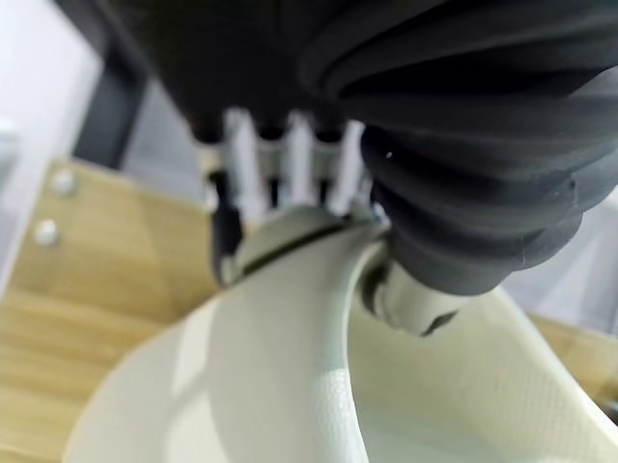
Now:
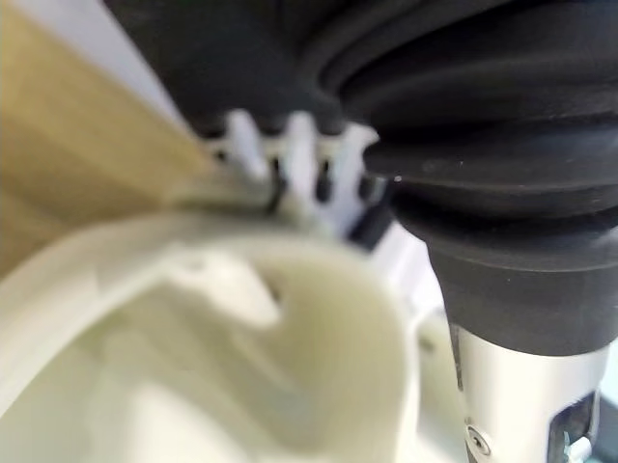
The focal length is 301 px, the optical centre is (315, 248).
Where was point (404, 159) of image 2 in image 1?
on the gripper
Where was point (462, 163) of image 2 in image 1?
on the gripper
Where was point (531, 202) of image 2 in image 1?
on the gripper
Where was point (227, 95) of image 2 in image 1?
on the gripper
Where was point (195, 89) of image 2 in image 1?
on the gripper
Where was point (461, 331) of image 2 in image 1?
on the gripper
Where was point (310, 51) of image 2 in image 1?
on the gripper
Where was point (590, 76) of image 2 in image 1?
on the gripper
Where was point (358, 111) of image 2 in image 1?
on the gripper
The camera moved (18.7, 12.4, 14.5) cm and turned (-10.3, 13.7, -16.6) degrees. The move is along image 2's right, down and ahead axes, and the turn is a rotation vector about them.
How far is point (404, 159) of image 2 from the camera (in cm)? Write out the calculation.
Same point in image 1: it moves with the camera, so can't triangulate
Depth by eye ≈ 6.9 cm
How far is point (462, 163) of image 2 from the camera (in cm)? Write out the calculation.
Same point in image 1: it moves with the camera, so can't triangulate
Depth by eye ≈ 6.0 cm
